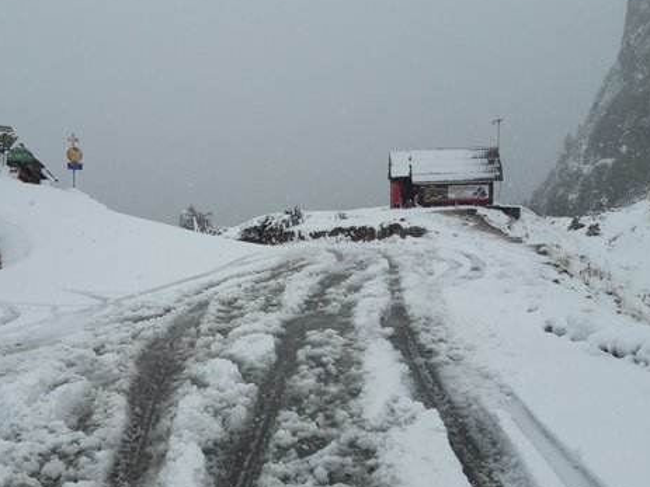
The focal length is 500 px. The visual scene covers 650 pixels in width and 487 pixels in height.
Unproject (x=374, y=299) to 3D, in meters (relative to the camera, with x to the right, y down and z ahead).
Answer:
(0.61, 0.73, 6.43)

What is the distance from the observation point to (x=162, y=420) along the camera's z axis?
3.09 meters

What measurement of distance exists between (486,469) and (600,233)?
28.0 metres

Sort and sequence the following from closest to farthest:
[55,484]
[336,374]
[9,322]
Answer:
1. [55,484]
2. [336,374]
3. [9,322]

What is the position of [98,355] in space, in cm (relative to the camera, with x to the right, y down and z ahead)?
(-203, 100, 425)

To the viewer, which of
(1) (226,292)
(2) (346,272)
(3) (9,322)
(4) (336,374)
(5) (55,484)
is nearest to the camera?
(5) (55,484)

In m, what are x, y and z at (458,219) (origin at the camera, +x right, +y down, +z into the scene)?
(6.30, -1.08, 24.89)

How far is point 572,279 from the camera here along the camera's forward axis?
8721 mm

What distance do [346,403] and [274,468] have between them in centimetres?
92

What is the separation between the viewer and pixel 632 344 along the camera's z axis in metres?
4.31

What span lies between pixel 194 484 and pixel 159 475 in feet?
0.80

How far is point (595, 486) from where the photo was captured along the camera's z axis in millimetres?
2455

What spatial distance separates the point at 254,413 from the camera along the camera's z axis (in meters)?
3.20

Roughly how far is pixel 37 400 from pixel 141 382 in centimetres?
74

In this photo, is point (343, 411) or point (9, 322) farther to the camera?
point (9, 322)

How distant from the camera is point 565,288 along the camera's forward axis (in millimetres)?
7493

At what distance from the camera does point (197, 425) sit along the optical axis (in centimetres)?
297

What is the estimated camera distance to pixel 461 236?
55.3ft

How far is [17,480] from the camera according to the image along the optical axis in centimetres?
232

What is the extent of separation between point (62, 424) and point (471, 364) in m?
3.08

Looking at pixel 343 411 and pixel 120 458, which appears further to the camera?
pixel 343 411

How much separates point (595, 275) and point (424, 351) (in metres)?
6.90

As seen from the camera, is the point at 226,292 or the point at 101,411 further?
the point at 226,292
